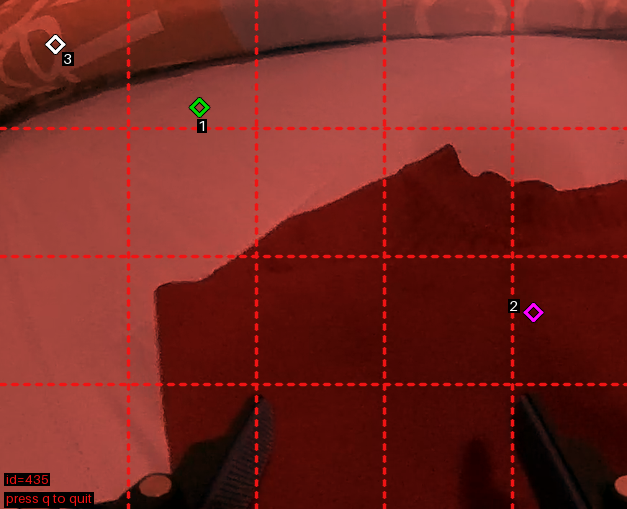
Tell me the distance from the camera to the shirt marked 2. Roughly 16.5 centimeters
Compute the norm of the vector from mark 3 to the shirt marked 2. Roughly 59.3 centimeters
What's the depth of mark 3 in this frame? Roughly 45.1 centimeters
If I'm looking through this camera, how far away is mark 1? Roughly 39.3 centimeters
